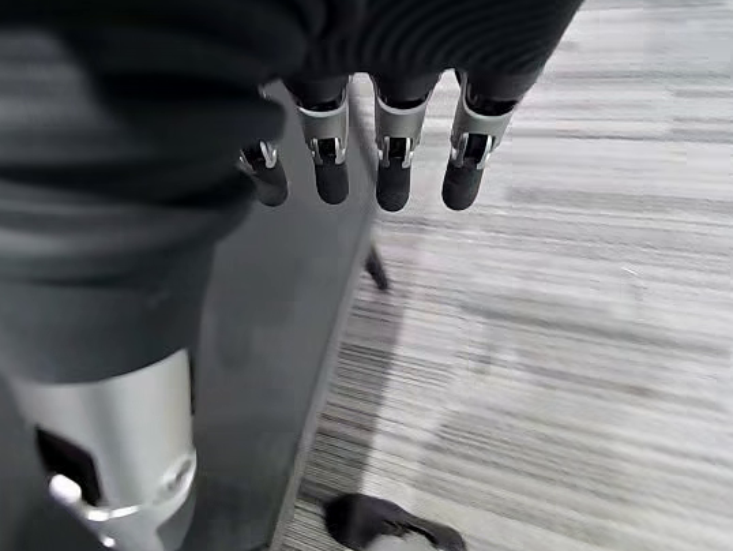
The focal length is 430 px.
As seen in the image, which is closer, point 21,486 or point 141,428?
point 141,428

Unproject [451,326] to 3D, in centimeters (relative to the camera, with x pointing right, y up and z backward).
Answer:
(12.7, -7.6, -63.5)

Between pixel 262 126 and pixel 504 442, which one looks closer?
pixel 262 126

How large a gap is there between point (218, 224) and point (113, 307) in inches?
0.74

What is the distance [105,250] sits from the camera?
0.06 m

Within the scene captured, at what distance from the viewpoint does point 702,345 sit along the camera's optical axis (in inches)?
21.36

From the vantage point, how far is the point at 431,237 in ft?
2.31

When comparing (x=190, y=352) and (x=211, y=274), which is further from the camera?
(x=211, y=274)

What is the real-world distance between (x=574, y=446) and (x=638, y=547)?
121 millimetres

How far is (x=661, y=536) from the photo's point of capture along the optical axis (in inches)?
18.79

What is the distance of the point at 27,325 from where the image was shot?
0.192 ft

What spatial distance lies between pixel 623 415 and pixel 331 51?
23.66 inches

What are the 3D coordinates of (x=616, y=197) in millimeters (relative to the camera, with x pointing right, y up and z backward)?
(368, 115, -648)

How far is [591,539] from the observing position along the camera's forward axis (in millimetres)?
492

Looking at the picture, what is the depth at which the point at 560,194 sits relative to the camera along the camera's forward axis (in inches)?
26.46

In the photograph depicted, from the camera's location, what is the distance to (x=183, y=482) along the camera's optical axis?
8.1 centimetres

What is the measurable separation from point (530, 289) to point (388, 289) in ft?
0.69

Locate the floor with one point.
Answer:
(600,293)
